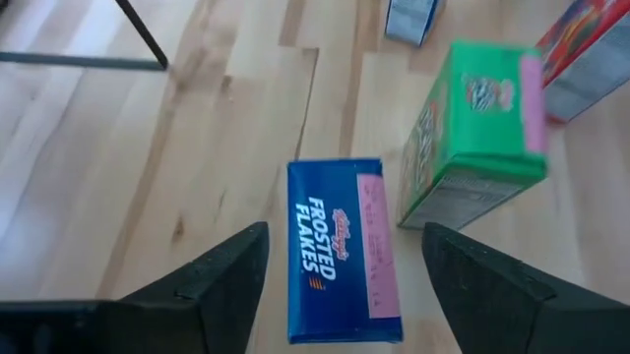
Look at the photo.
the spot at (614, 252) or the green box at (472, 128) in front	the green box at (472, 128)
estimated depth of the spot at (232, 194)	0.263 m
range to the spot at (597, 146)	0.268 m
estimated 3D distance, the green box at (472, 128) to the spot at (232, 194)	0.188 m
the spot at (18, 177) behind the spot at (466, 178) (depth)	0.126 m
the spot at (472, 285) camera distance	0.078 m
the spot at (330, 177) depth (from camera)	0.132 m
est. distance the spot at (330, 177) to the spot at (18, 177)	0.302 m
